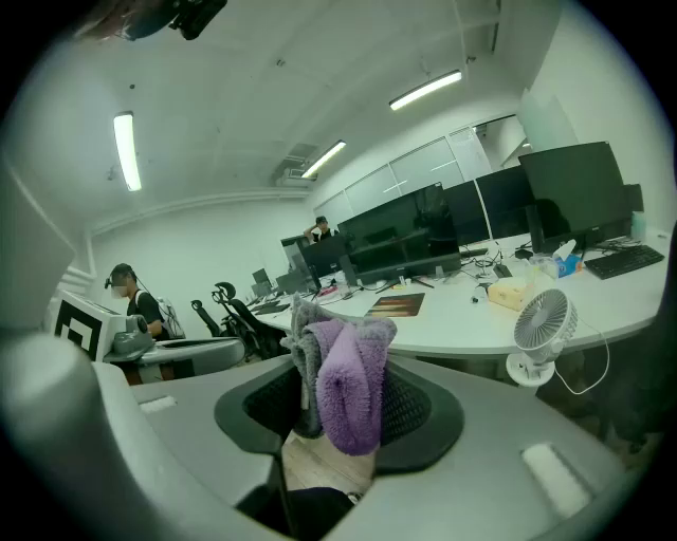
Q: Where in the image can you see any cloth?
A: (348, 364)
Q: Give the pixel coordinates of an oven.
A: Can't see any oven
